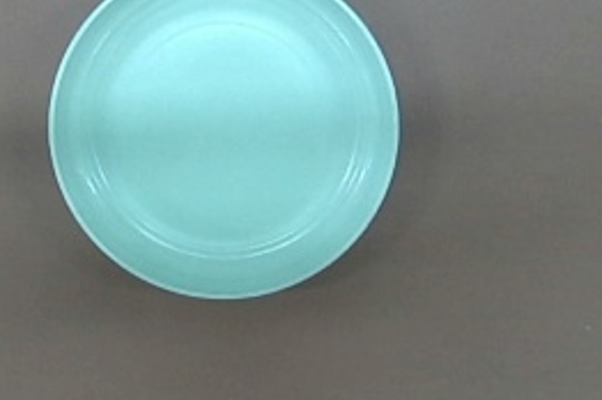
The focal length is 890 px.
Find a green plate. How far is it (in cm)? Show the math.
Position in the image: (221, 102)
Edges: (102, 5), (345, 249)
Apparent size = √((345 - 102)² + (249 - 5)²) = 344 px
Physical size ≈ 19.6 cm
Distance from the camera = focal length × physical size / apparent size = 890 × 19.6 / 344 = 50.7 cm
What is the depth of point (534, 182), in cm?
52.5
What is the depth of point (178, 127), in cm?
52.3
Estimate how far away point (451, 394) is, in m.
0.553
